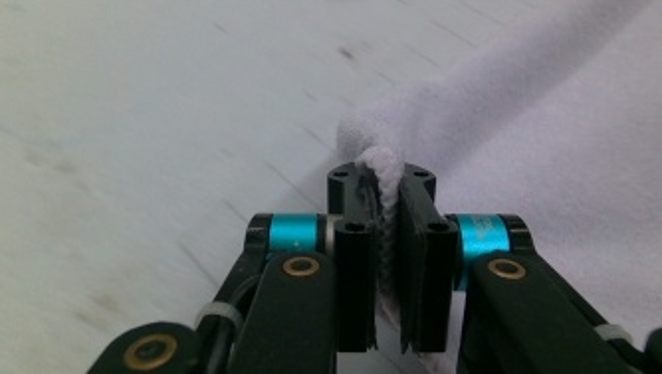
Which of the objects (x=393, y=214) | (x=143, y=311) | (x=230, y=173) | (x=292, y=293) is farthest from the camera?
(x=230, y=173)

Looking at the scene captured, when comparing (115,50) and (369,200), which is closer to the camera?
(369,200)

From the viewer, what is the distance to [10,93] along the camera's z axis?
0.17 meters

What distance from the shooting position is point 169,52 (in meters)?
0.18

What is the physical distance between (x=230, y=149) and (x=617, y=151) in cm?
13.8

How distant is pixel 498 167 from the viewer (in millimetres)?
148

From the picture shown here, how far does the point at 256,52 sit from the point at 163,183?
2.65 inches

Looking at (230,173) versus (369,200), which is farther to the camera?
(230,173)

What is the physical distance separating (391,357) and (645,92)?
0.14m

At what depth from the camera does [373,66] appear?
0.563 ft

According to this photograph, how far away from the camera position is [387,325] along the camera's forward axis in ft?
0.36

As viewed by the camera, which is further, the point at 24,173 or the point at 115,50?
the point at 115,50

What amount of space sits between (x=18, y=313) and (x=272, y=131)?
0.10 m

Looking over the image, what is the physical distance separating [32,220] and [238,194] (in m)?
0.07

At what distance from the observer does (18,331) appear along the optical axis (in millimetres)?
124

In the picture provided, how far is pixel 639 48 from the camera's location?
0.18 meters

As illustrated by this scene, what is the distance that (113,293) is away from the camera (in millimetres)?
129

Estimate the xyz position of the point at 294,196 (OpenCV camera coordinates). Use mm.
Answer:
(-12, 3, 143)

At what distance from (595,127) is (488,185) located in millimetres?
51

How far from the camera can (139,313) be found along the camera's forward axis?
126mm

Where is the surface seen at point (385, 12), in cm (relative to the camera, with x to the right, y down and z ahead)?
(2.4, -7.7, 18.7)

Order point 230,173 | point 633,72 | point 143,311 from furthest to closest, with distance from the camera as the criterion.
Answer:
point 633,72, point 230,173, point 143,311

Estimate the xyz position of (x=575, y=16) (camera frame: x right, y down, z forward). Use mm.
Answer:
(108, -75, 186)
